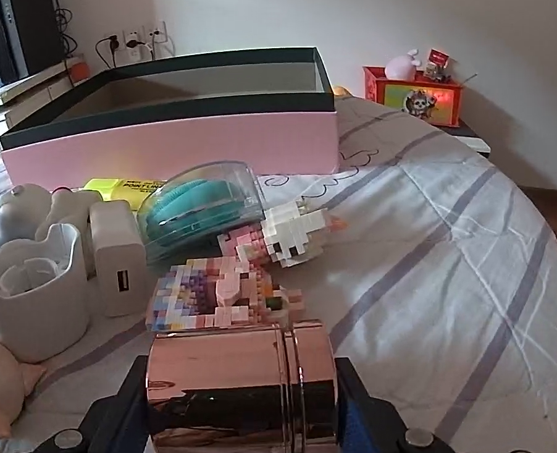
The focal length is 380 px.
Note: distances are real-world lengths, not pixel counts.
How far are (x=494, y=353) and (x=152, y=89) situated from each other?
46.1cm

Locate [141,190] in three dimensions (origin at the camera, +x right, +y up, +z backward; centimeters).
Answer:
(-8.9, 2.5, -23.8)

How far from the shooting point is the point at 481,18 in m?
1.162

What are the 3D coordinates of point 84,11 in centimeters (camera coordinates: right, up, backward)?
(-71.0, 86.1, -116.4)

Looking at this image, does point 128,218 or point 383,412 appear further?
point 128,218

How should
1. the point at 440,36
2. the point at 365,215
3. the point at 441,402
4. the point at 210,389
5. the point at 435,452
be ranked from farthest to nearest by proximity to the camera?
the point at 440,36 → the point at 365,215 → the point at 441,402 → the point at 210,389 → the point at 435,452

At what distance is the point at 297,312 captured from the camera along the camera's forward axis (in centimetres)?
15.2

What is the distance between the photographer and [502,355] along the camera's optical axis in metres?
0.130

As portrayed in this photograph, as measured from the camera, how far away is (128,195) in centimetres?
23.7

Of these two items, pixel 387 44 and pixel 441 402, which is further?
pixel 387 44

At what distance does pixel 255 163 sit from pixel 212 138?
3.4 centimetres

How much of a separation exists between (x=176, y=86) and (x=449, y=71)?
1.242m

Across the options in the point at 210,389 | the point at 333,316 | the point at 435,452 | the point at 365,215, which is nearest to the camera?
the point at 435,452

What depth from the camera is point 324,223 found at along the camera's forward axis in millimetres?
163

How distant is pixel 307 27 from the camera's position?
1241mm

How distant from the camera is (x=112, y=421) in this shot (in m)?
0.074

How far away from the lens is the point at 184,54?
1.294 metres

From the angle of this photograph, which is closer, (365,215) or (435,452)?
(435,452)

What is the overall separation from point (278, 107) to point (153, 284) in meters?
0.139

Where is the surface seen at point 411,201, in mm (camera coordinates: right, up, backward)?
(83, 17, -228)

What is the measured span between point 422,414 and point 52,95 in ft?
4.536

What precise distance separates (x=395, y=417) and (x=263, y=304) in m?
0.074

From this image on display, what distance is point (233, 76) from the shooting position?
44.1 centimetres
